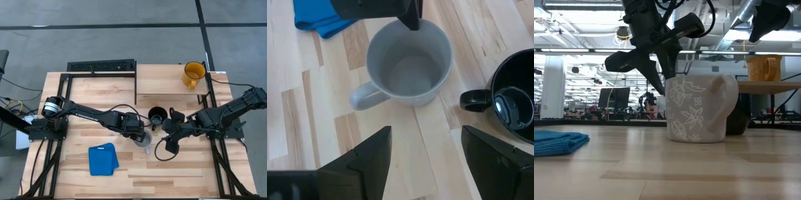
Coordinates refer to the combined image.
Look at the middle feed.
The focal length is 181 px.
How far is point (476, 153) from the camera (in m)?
0.086
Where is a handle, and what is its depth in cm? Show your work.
Position in the image: (364, 97)
Edges: (350, 103), (379, 90)
Size in pixels = sqrt((379 - 350)^2 + (103 - 90)^2) = 32 px
Real size: about 3.7 cm
Depth = focal length * real size / size in pixels = 181 * 3.7 / 32 = 20.9 cm
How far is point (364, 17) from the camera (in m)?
0.130
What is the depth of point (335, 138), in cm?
29.5
